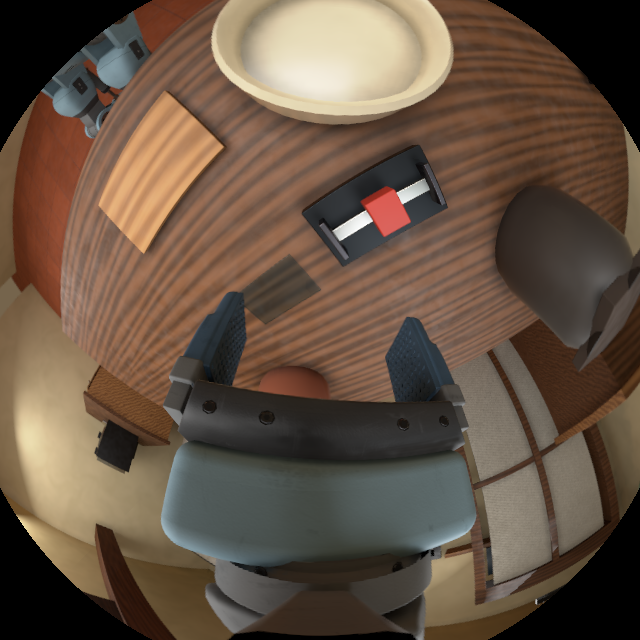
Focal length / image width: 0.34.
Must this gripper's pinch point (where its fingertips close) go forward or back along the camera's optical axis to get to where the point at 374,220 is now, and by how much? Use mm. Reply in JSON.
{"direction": "forward", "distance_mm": 142}

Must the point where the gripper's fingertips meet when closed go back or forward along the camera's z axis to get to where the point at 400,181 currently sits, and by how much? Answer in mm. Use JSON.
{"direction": "forward", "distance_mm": 139}

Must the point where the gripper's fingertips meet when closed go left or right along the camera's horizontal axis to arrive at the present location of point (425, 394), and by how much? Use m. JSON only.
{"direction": "right", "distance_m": 0.048}

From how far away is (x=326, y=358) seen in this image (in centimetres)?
58.6

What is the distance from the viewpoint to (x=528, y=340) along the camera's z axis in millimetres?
961

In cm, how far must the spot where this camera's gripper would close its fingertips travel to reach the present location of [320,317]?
35.6

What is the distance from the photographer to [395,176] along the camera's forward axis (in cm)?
26.6

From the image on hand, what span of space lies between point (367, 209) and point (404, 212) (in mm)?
54

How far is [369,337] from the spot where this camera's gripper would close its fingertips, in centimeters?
42.3

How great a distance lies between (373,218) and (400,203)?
0.045m

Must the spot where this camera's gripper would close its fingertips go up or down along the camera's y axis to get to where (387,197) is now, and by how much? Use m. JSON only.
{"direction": "up", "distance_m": 0.169}

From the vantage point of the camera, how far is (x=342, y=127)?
236 mm

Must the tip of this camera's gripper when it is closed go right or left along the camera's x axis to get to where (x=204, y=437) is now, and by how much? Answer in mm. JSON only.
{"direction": "left", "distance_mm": 34}

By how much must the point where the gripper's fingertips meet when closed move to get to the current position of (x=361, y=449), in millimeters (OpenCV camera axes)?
(10, 32, -77)

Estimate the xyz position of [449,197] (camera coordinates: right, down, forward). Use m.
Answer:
(0.234, -0.221, 0.302)

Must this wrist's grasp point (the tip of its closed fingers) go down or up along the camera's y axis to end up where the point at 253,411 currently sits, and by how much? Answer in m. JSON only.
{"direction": "down", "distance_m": 0.022}

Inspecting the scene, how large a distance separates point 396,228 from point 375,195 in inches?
2.20

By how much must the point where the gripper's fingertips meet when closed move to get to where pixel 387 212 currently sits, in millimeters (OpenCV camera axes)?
(91, -153, 132)

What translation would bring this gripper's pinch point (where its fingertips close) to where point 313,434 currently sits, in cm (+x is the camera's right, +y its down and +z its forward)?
(-0.4, 2.7, -7.5)

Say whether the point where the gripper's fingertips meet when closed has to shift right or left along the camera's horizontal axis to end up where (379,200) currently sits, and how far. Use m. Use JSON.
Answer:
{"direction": "right", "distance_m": 0.077}
